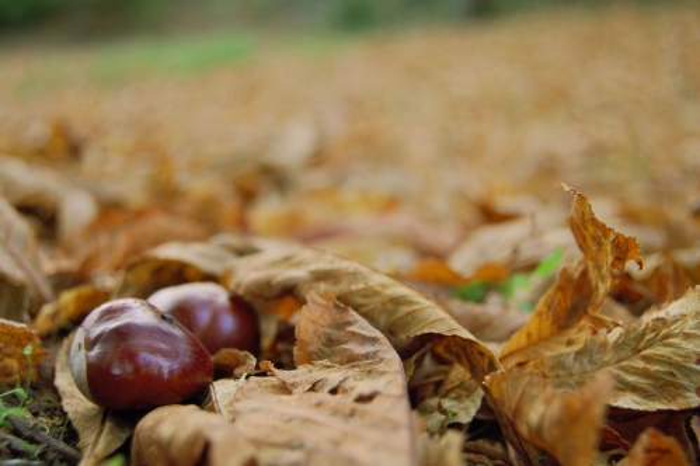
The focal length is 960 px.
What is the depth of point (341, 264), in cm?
26.7
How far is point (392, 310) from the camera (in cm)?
25.3
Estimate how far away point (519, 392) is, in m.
0.213
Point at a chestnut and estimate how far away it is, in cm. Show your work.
Position in the image: (136, 357)
Edge pixels: (72, 345), (212, 371)
Apparent size = sqrt((212 - 72)^2 + (371 - 345)^2) = 142 px
Physical size: about 3.4 cm
Distance from the camera = focal length * physical size / apparent size = 960 * 3.4 / 142 = 23.0 cm
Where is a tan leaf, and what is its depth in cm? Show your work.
Position in the image: (365, 299)
Edge pixels: (244, 257), (497, 361)
Apparent size = sqrt((497 - 244)^2 + (361 - 257)^2) = 274 px
Physical size: about 7.3 cm
Distance from the camera = focal length * physical size / apparent size = 960 * 7.3 / 274 = 25.6 cm
